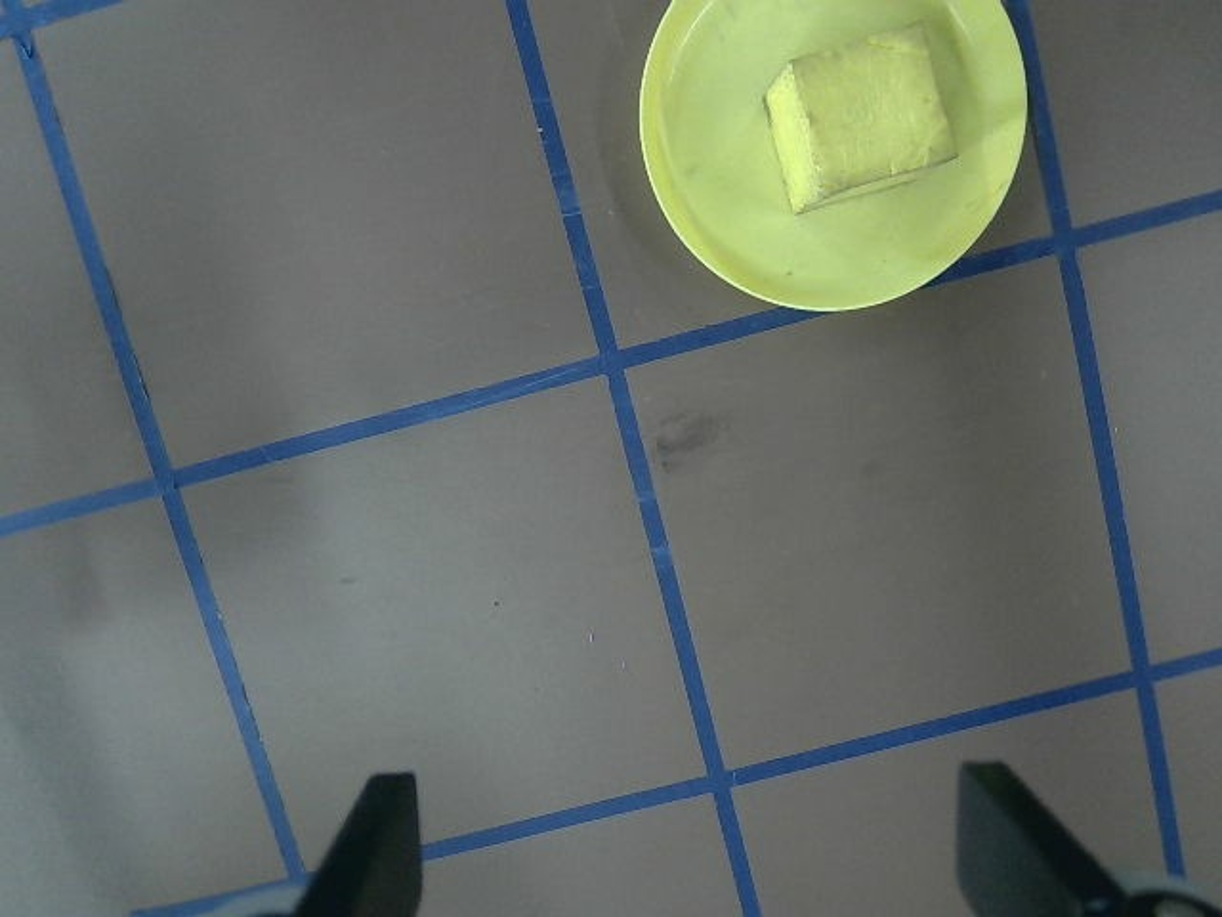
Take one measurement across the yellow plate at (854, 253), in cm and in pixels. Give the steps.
True size ≈ 17.9 cm
Opposite edges: (644, 155), (1018, 155)
Size in the image = 1018 - 644 = 374 px
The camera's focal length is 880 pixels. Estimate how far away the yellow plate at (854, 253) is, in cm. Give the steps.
Distance = focal length · true size / size in the image = 880 · 17.9 / 374 = 42.1 cm
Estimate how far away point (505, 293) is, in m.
0.449
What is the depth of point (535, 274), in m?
0.448
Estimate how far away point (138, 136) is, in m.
0.439
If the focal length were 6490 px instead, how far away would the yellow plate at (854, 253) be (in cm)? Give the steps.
Distance = focal length · true size / size in the image = 6490 · 17.9 / 374 = 310.6 cm
